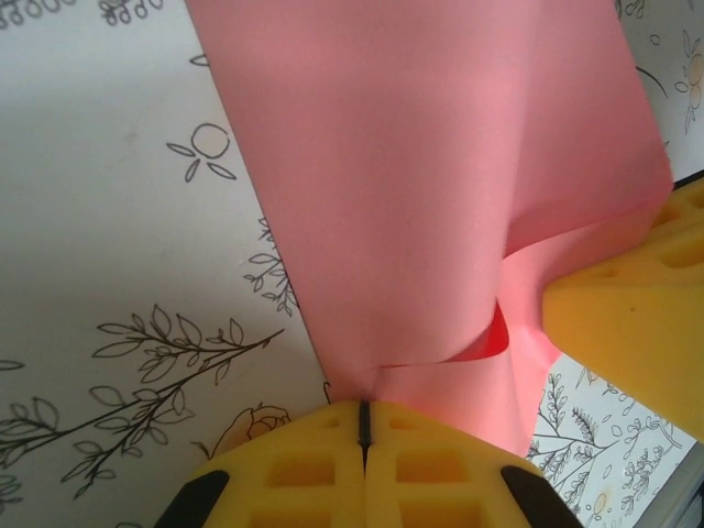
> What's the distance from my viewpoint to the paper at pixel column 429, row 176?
From where the picture was taken, the paper at pixel column 429, row 176 is about 84 millimetres away.
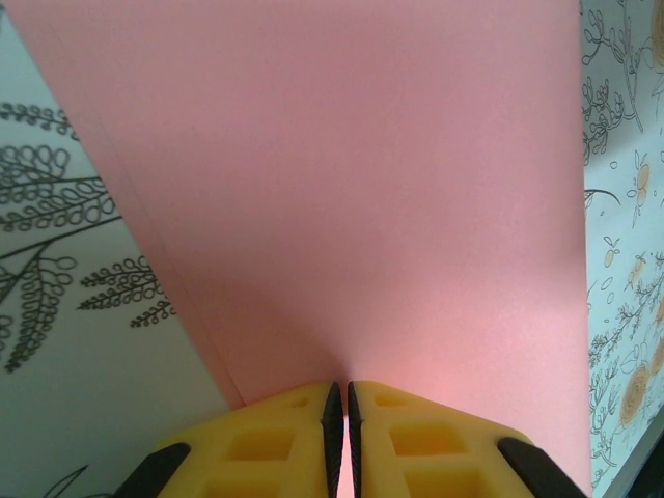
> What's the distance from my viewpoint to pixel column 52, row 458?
From where the picture was taken, pixel column 52, row 458 is about 61 millimetres away.
